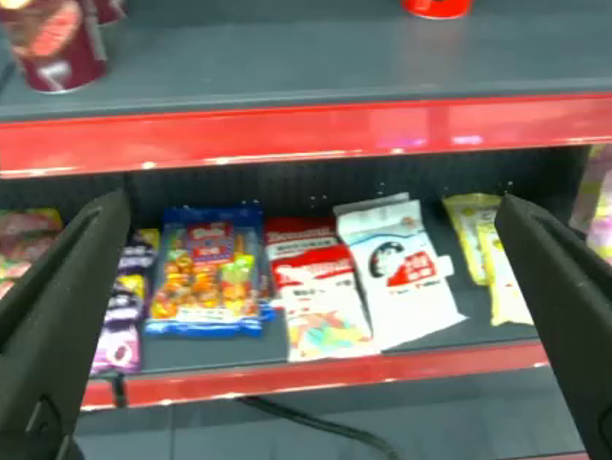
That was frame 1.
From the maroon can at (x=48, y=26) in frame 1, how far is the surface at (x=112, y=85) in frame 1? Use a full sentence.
The distance separating the maroon can at (x=48, y=26) in frame 1 and the surface at (x=112, y=85) in frame 1 is roughly 6.0cm.
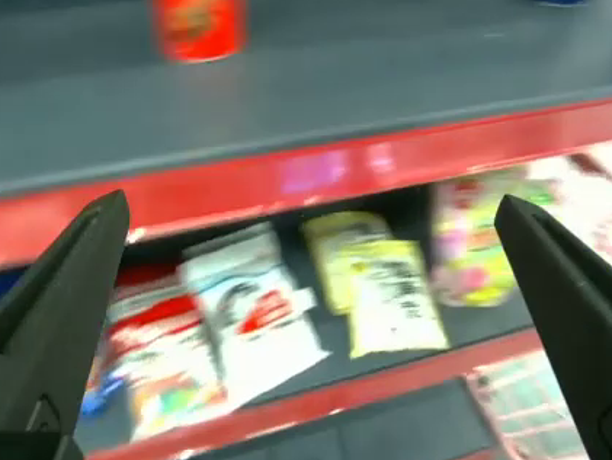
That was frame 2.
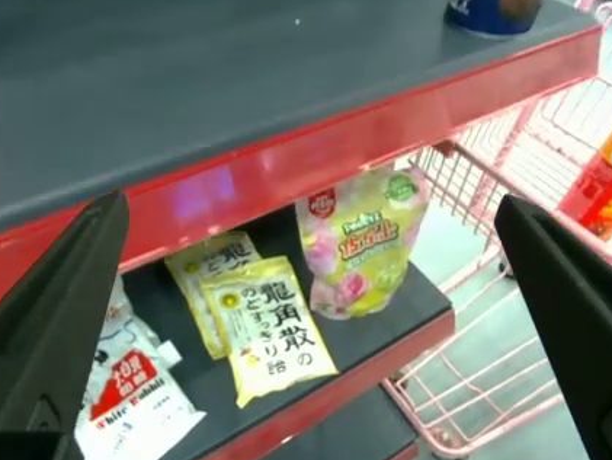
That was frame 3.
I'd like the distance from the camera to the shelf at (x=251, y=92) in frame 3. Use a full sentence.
The distance between the lens and the shelf at (x=251, y=92) in frame 3 is 30.1cm.
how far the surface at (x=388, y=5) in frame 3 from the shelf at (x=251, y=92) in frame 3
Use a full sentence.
distance from the surface at (x=388, y=5) in frame 3 to the shelf at (x=251, y=92) in frame 3 is roughly 17.6cm
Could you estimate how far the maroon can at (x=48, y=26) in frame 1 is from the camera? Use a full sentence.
The depth of the maroon can at (x=48, y=26) in frame 1 is 33.4cm.
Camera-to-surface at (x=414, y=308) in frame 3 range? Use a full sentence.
The distance between the lens and the surface at (x=414, y=308) in frame 3 is 70.3cm.
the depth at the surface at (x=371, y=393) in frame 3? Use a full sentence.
The distance between the camera and the surface at (x=371, y=393) in frame 3 comes out to 102.4cm.
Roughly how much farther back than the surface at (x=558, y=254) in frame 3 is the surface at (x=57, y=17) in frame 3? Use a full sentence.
Compared with the surface at (x=558, y=254) in frame 3, the surface at (x=57, y=17) in frame 3 is farther from the lens by 27.3cm.
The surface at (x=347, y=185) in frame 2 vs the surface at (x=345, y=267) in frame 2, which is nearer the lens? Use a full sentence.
When the surface at (x=347, y=185) in frame 2 and the surface at (x=345, y=267) in frame 2 are compared by distance to the camera, the closer is the surface at (x=347, y=185) in frame 2.
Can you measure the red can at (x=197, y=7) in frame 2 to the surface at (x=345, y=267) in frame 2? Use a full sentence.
Between the red can at (x=197, y=7) in frame 2 and the surface at (x=345, y=267) in frame 2, the distance is 46.9cm.
